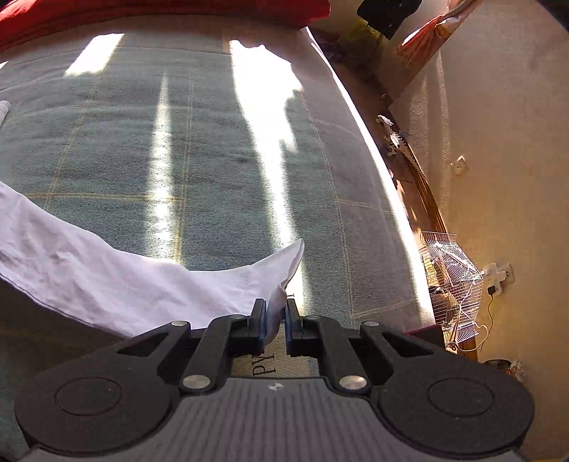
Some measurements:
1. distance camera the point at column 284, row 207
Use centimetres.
31.3 cm.
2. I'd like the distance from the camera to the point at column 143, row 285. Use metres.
0.186 m.
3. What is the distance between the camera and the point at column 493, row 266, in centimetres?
90.6 cm.
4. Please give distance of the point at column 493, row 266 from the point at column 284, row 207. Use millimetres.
1158 mm.
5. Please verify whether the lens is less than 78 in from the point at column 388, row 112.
Yes.
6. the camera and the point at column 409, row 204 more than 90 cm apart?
Yes.
